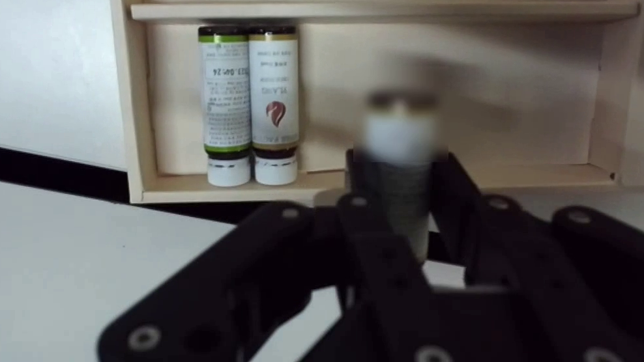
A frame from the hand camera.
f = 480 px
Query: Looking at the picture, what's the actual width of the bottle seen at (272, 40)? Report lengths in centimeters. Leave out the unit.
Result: 2.3
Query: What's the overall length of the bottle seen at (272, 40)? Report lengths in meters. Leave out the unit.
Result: 0.078
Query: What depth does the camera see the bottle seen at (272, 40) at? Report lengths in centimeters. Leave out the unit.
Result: 22.2
